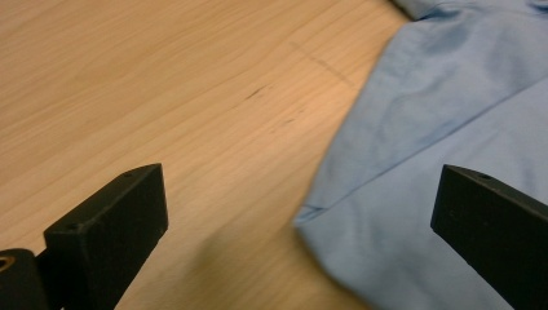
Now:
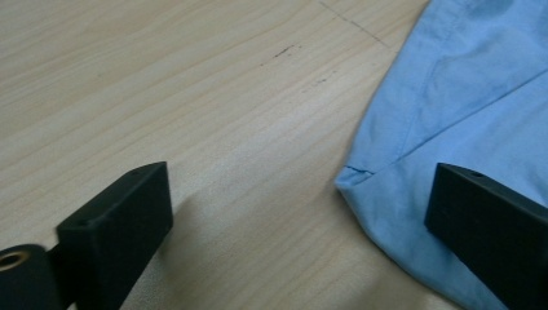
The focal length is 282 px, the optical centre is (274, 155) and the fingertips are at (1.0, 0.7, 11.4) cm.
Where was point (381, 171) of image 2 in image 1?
[335, 207]
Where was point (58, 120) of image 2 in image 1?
[50, 167]
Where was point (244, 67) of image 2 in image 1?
[219, 110]
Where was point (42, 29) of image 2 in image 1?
[35, 78]
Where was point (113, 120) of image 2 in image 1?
[99, 165]
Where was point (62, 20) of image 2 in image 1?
[54, 69]
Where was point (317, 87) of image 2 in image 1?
[284, 127]
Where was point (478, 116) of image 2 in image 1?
[429, 152]
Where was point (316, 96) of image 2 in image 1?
[282, 136]
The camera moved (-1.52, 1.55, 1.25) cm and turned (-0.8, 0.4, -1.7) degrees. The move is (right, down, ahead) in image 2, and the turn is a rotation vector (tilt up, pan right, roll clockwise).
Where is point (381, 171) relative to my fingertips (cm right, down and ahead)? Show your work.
Match in image 1: (335, 207)
Lens distortion: small
Corrected for the turn = (335, 207) rotated by (0.8, -0.4, 1.7) degrees = (331, 205)
Parallax in x = 331 - 381 = -50 px
Pixels from centre = 331 - 274 = 57 px
Depth = (focal length · move right - pixels from centre · move ahead) / parallax = (282 · (-1.52) - 57 · 1.25) / (-50) = (-428.64 - 71.25) / (-50) = -499.89 / (-50) = 10.0 cm
Right of the camera = (x - centre x) · depth / focal length = (381 - 274) · 10.0 / 282 = 3.8 cm
Down from the camera = (y - centre y) · depth / focal length = (171 - 155) · 10.0 / 282 = 0.6 cm
From the fingertips = (right, down, depth) - fingertips = (3.8, 0.6, 10.0) - (1.0, 0.7, 11.4) = (2.8, -0.1, -1.4) cm
If I closed now, would that point be between the fingertips? maybe
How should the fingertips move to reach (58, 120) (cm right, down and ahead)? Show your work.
Match in image 1: (50, 167)
Lens distortion: small
Corrected for the turn = (50, 167) rotated by (0.8, -0.4, 1.7) degrees = (47, 156)
Parallax in y = 156 - 120 = 36 px
Pixels from centre = 156 - 155 = 1 px
Depth = (focal length · move down - pixels from centre · move ahead) / parallax = (282 · 1.55 - 1 · 1.25) / 36 = (437.1 - 1.25) / 36 = 435.85 / 36 = 12.1 cm
Right of the camera = (x - centre x) · depth / focal length = (58 - 274) · 12.1 / 282 = -9.3 cm
Down from the camera = (y - centre y) · depth / focal length = (120 - 155) · 12.1 / 282 = -1.5 cm
From the fingertips = (right, down, depth) - fingertips = (-9.3, -1.5, 12.1) - (1.0, 0.7, 11.4) = (-10.3, -2.2, 0.7) cm
If I closed now, would that point be between the fingertips? no
